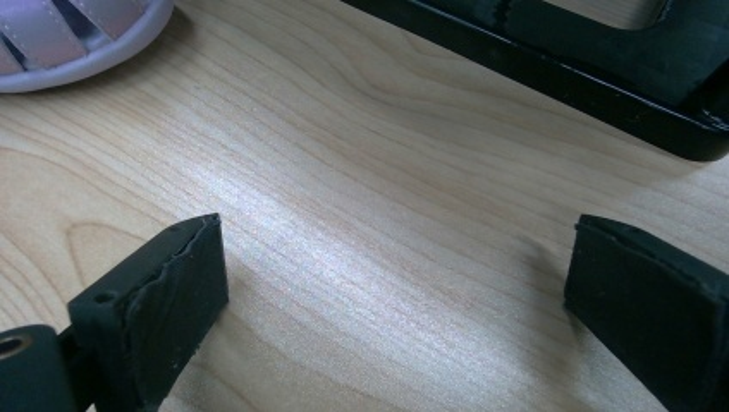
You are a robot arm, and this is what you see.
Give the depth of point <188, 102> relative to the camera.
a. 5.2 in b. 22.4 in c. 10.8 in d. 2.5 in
a
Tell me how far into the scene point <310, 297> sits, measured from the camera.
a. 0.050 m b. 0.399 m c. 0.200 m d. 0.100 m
d
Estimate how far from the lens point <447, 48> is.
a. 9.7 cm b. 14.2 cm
b
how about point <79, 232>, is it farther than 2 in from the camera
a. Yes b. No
a
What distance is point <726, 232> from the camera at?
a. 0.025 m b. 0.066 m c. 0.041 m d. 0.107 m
d
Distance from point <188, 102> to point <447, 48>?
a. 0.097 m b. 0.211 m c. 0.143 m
a
